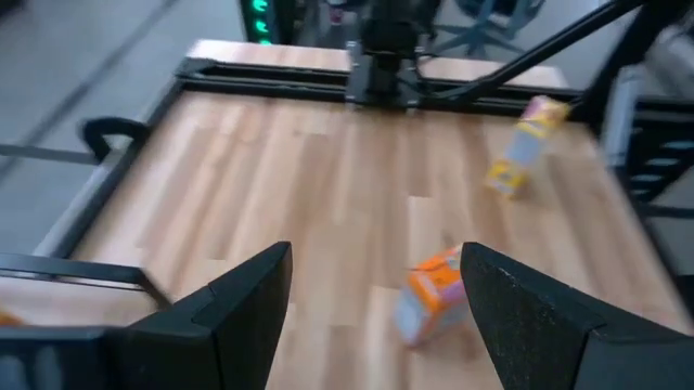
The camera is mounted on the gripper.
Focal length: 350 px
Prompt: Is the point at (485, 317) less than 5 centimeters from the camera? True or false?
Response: False.

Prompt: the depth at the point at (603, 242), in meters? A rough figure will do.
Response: ~0.46 meters.

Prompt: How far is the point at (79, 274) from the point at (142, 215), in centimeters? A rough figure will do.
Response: ~27 centimeters.

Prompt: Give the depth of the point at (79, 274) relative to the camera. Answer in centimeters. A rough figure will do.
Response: ~22 centimeters.

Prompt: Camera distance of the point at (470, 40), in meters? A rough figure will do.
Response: ~2.27 meters.

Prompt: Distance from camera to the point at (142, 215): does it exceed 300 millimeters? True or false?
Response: True.

